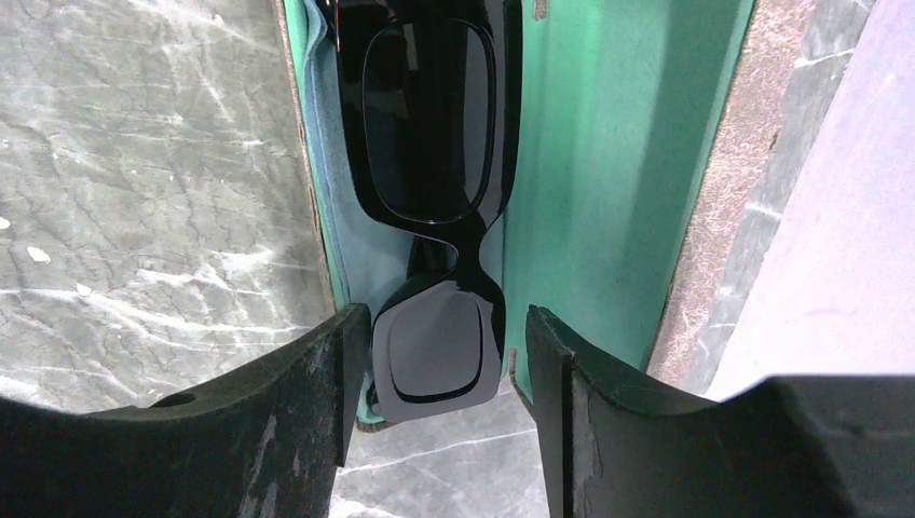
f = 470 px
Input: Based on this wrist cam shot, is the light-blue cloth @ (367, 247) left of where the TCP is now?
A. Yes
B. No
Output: A.
